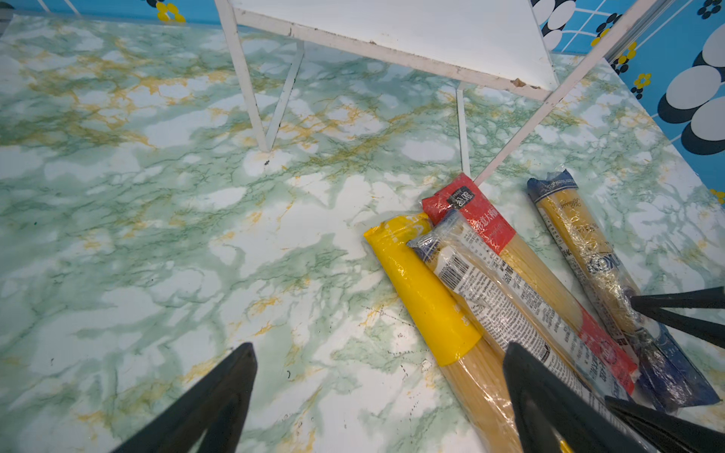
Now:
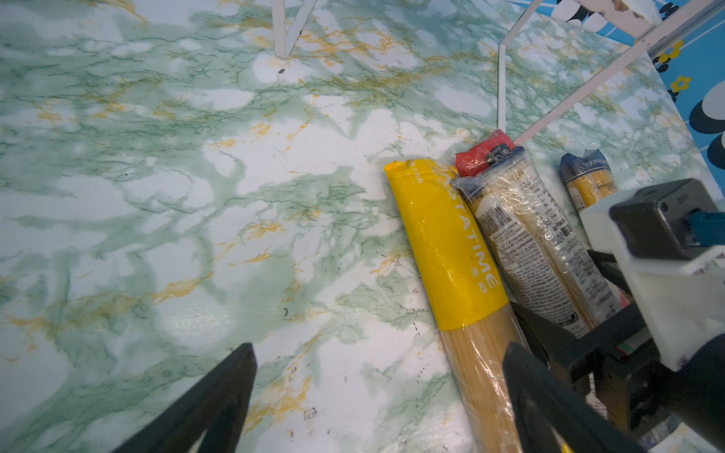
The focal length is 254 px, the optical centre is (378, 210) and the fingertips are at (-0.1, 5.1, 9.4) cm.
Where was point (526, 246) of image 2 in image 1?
[489, 288]
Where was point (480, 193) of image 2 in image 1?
[437, 247]
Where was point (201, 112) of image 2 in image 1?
[205, 214]
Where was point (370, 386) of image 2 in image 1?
[368, 429]
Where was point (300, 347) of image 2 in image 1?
[304, 403]
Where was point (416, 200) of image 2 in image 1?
[393, 255]
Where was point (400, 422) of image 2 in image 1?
out of view
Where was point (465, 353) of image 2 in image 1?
[463, 382]
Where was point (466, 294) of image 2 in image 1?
[452, 329]
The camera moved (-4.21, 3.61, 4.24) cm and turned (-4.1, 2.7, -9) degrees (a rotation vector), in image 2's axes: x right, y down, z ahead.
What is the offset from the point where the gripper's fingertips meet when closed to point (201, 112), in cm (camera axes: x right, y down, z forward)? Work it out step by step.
In image 1: (205, 214)
Lens distortion: small, but non-square pixels can throw off triangulation
Estimated depth ≈ 22.9 cm
Right of the camera ≈ -16.1 cm
Down from the camera ≈ -8.2 cm
From the fingertips = (right, down, depth) - fingertips = (-16.1, -8.2, 22.9) - (-0.1, 5.1, 9.4) = (-16.0, -13.3, 13.5) cm
Is that point where the fingertips would close? no
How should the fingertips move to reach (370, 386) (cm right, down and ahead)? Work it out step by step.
In image 1: (368, 429)
Lens distortion: small
With the camera's turn undone = (368, 429) rotated by (4.1, -2.7, 9) degrees = (326, 395)
Parallax in x = 326 - 370 = -44 px
Pixels from centre = 326 - 378 = -52 px
Depth = (focal length × move right - pixels from centre × move ahead) / parallax = (254 × (-4.21) - (-52) × 4.24) / (-44) = (-1069.34 - (-220.48)) / (-44) = -848.86 / (-44) = 19.3 cm
Right of the camera ≈ -0.6 cm
Down from the camera ≈ 12.6 cm
From the fingertips = (right, down, depth) - fingertips = (-0.6, 12.6, 19.3) - (-0.1, 5.1, 9.4) = (-0.5, 7.5, 9.9) cm
Is that point where the fingertips would close? no
